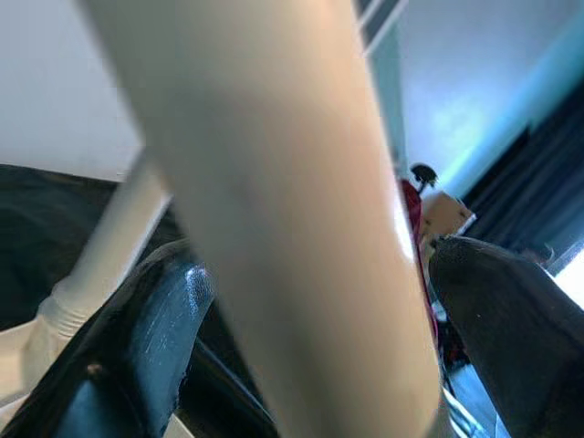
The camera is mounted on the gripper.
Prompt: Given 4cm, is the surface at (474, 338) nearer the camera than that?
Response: no

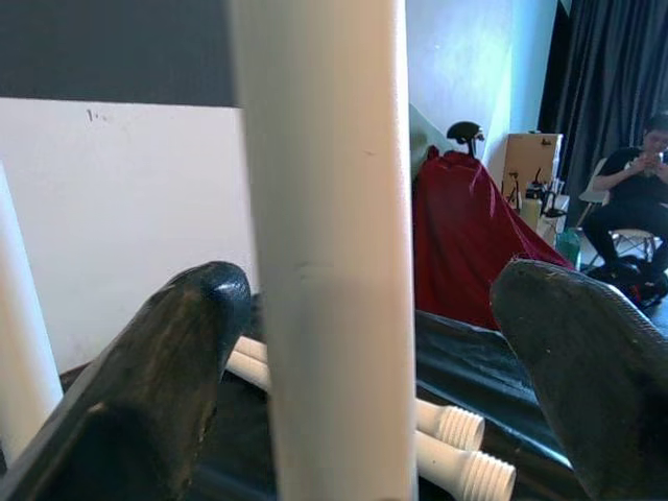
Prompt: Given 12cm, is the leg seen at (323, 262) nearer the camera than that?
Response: yes

